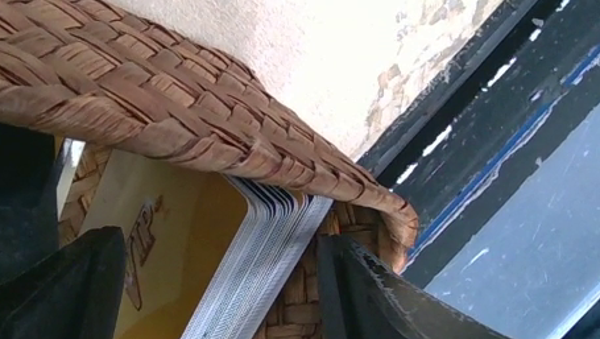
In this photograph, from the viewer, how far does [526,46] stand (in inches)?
11.28

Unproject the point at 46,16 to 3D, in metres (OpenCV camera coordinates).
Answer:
(-0.045, -0.027, 0.097)

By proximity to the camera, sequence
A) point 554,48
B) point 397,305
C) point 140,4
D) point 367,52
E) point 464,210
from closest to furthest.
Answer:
point 397,305 → point 140,4 → point 367,52 → point 554,48 → point 464,210

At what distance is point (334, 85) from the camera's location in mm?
218

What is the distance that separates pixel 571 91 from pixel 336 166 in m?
0.262

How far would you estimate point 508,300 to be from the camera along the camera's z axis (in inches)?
19.88

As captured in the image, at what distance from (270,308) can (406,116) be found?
0.128 m

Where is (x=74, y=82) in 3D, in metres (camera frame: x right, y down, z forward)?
(-0.031, -0.012, 0.076)

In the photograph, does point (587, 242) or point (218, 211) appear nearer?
point (218, 211)

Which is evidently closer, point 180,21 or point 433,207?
point 180,21

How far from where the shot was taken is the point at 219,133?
0.093m

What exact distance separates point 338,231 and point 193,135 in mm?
79

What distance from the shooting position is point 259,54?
18.6 centimetres

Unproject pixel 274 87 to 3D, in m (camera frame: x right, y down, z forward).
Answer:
(-0.009, -0.029, 0.199)

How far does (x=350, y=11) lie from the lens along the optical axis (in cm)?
20.0

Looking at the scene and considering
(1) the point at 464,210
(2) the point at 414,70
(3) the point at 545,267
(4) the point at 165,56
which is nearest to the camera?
(4) the point at 165,56

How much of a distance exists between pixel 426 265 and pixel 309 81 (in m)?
0.188

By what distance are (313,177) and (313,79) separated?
10.8cm

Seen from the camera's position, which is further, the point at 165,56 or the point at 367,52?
the point at 367,52

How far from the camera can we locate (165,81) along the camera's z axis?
104 millimetres

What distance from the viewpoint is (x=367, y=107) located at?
24.0 cm

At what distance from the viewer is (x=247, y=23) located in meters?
0.175

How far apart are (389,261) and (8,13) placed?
10.4cm
